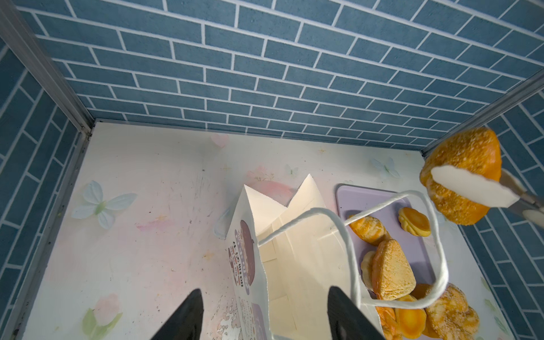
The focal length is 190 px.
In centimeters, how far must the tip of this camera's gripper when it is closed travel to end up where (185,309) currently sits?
3.6

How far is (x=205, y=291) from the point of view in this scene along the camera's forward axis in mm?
404

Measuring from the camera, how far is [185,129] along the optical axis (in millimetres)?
571

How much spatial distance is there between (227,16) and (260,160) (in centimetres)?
32.4

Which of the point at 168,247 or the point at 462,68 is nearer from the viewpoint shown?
the point at 168,247

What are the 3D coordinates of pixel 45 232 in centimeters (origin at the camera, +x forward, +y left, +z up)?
(42.0, 48.5, -9.6)

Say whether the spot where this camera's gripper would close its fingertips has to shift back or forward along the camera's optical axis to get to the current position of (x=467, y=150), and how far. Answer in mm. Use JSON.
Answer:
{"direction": "forward", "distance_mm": 152}

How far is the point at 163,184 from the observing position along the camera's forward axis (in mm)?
483

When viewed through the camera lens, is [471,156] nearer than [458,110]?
Yes

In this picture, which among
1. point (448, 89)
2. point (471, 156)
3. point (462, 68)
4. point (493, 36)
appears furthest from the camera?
point (448, 89)

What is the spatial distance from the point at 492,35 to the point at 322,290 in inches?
26.52

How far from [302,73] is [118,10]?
0.387m

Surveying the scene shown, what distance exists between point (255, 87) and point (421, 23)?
0.384m

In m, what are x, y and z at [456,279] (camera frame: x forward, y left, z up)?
(0.588, -0.592, -0.271)

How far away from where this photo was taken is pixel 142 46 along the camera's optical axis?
403mm

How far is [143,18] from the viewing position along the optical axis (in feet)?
1.186

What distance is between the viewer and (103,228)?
41.2 cm

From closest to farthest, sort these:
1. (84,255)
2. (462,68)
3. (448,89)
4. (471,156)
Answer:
(471,156) → (84,255) → (462,68) → (448,89)

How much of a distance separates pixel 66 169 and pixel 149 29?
0.382m

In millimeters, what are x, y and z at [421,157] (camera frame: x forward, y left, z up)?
(799, -654, 105)

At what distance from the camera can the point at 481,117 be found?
26.74 inches

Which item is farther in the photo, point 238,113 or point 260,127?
point 260,127

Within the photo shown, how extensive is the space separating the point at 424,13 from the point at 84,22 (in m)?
0.668

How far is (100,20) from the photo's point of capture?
0.356m

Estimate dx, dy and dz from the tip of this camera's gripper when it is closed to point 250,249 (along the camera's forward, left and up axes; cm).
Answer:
(13.1, 1.6, -2.0)

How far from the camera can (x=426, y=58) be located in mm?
483

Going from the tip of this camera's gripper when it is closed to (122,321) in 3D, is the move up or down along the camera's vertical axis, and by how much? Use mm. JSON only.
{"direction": "down", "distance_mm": 185}
